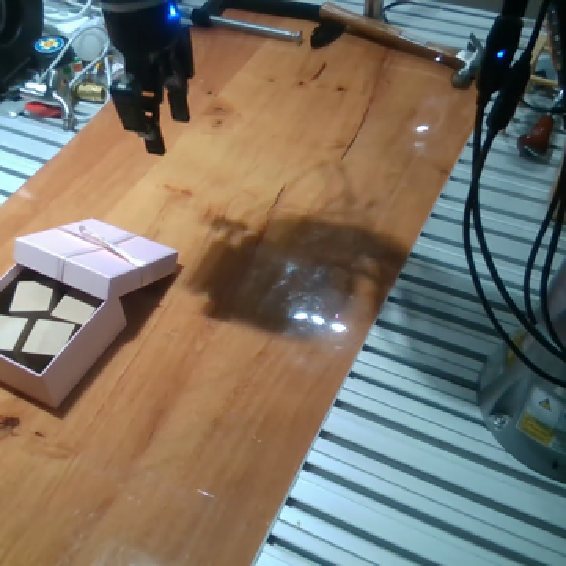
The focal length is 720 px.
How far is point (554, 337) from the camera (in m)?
0.69
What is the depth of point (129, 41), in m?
0.72
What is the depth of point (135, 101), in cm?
73.7
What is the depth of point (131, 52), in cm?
72.9
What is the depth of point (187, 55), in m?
0.82
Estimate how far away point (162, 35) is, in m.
0.72
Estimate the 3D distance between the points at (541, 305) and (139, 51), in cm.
47.2
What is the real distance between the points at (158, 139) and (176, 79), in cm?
7.2
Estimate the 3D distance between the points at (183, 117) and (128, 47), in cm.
14.2
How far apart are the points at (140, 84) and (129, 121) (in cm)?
4.1
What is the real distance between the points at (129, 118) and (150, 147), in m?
0.05
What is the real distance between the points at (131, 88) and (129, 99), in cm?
1.3
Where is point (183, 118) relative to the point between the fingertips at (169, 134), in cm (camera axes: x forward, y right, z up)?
1.6, 1.5, 2.2
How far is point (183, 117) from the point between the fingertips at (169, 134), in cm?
3.1
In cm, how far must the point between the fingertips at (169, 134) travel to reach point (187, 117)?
3.3
